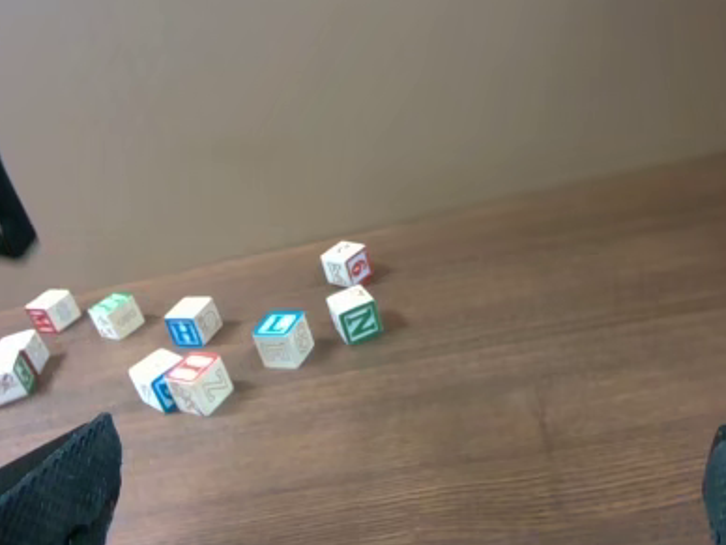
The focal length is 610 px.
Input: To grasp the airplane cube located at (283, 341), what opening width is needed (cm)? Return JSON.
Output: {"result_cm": 4.2}
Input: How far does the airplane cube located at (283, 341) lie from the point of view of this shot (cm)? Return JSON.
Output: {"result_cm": 43.6}
